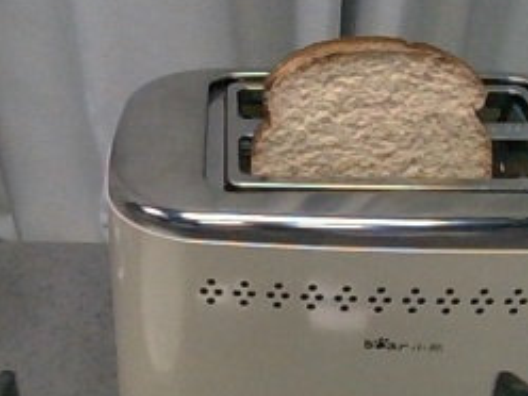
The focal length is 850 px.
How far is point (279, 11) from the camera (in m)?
0.559
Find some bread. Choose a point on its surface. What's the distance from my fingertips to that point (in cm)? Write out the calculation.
Where the fingertips would meet: pixel (235, 394), depth ≈ 10.0 cm
Bread: pixel (369, 113), depth ≈ 35.4 cm
Ahead = object depth - fingertip depth = 35.4 - 10.0 = 25.4 cm
Right of the fingertips ≈ 7.6 cm
Down from the fingertips ≈ -6.0 cm
Total distance = √(ahead² + right² + down²) = √(25.4² + 7.6² + (-6.0)²) = 27.2 cm
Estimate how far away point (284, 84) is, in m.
0.358
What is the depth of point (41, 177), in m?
0.634
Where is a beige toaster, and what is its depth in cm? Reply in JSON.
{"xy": [405, 320], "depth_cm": 34.0}
